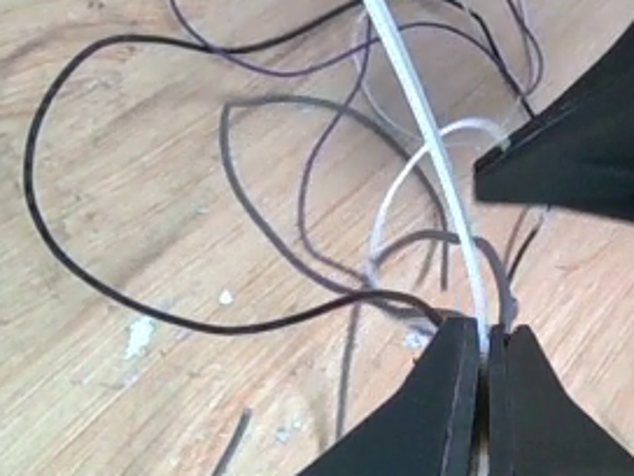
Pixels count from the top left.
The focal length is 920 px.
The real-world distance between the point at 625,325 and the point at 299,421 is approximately 0.19 m.
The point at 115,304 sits 0.33 m from the camera.
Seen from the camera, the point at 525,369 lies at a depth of 0.11 m.
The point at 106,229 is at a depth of 0.34 m.
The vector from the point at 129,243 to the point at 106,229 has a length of 0.01 m.
